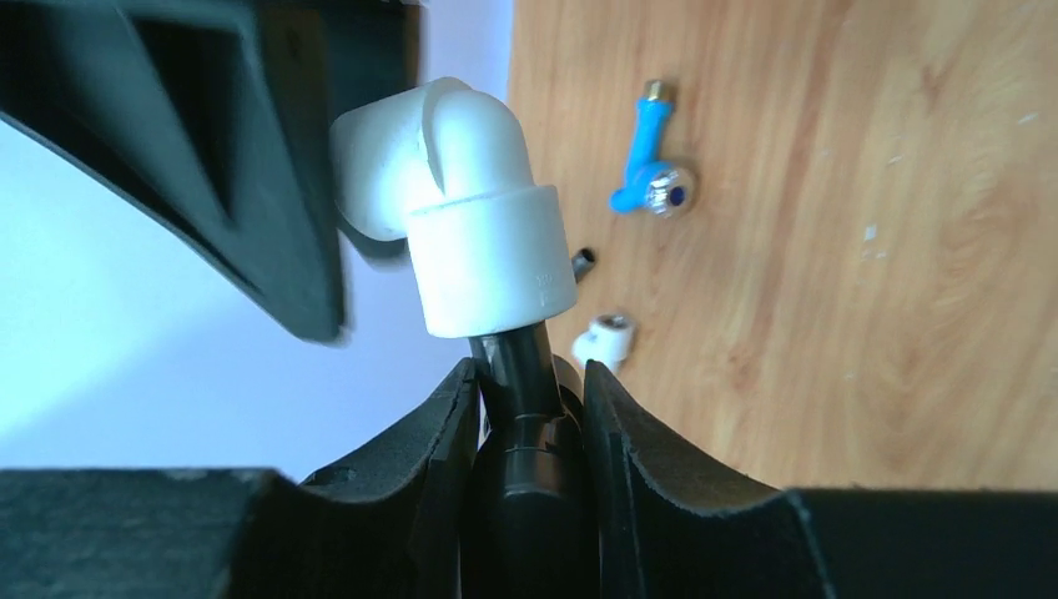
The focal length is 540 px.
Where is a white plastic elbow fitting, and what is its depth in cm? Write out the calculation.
Location: (438, 187)
Edges: (408, 91), (495, 332)
Apparent size = sqrt((495 - 408)^2 + (332 - 91)^2) = 256 px
Real size ≈ 5.2 cm
Distance = focal length * real size / apparent size = 540 * 5.2 / 256 = 11.0 cm
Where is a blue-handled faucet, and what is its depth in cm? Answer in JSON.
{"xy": [659, 181], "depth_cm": 38.4}
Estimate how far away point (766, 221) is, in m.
0.35
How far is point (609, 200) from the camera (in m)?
0.46
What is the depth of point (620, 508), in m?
0.07
